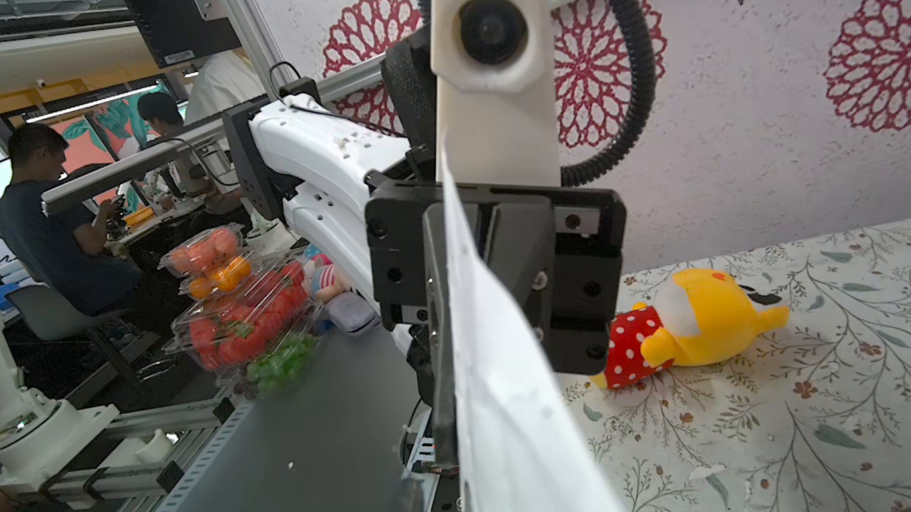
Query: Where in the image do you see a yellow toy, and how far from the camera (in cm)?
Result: x=701, y=320, 42.4cm
